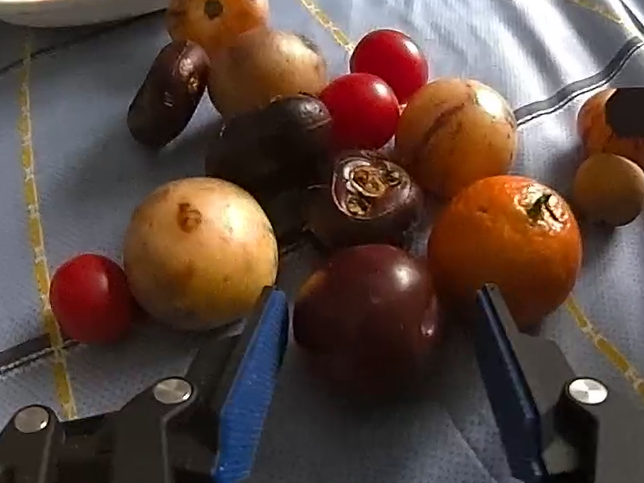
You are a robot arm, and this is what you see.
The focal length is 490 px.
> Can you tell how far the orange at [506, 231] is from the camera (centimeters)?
12.6 cm.
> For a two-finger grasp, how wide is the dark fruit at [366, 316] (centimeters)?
3.6 cm.
